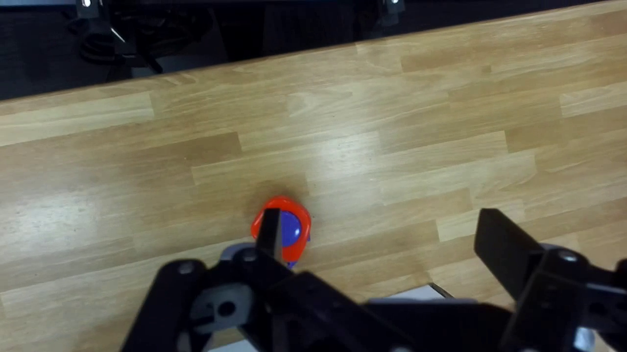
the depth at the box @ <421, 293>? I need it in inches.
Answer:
15 inches
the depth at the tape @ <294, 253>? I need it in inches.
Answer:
14 inches
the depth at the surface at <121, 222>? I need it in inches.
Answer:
14 inches
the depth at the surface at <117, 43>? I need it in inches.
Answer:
14 inches
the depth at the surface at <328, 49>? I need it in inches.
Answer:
14 inches
